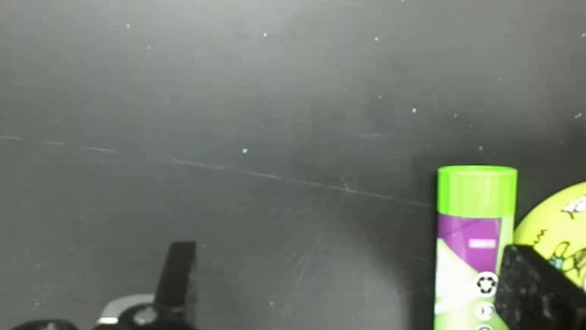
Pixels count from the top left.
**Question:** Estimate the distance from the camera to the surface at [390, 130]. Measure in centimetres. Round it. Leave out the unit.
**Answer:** 22

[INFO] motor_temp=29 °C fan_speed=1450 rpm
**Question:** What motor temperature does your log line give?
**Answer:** 29 °C

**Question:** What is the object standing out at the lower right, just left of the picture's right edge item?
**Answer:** It looks like a tube or stick container, possibly a glue stick, with a bright green cap and a purple and white label.

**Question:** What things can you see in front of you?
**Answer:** I can see a green-capped tube, a rounded yellow-green item with drawings on it, and parts of my dark gripper, all over a dark scratched surface.

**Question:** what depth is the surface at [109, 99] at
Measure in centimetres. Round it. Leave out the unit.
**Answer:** 21

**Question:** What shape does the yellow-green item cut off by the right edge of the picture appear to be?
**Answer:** Round, with a curved edge.

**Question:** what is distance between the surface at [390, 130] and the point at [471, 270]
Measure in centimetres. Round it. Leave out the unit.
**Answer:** 6

